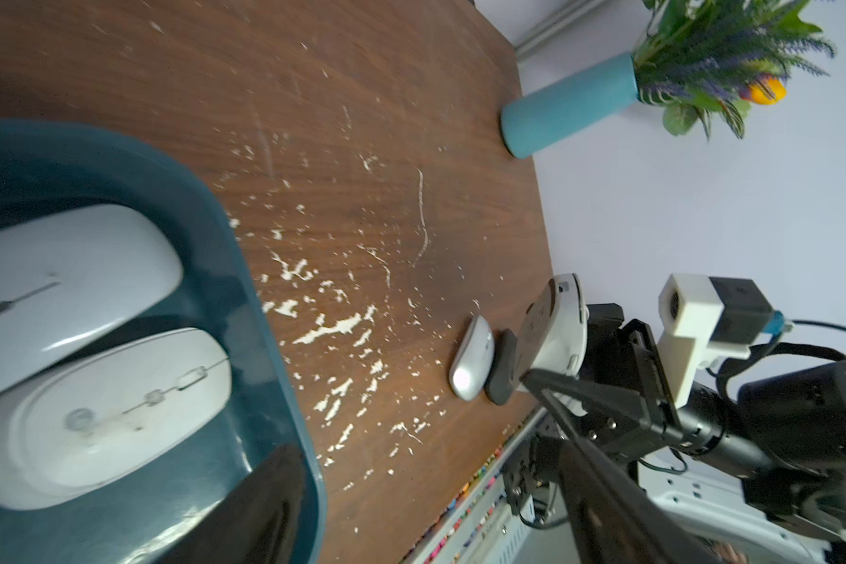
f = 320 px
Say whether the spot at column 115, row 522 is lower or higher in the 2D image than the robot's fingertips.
In the 2D image, the spot at column 115, row 522 appears lower than the robot's fingertips.
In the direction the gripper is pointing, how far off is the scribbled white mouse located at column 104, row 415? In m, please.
About 0.042 m, forward only.
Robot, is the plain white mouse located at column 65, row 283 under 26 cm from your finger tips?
yes
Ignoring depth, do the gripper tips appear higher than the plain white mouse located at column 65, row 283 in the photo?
No.
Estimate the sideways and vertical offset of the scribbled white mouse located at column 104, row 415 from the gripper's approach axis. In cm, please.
Move the gripper 14.9 cm to the left and 3.2 cm down.
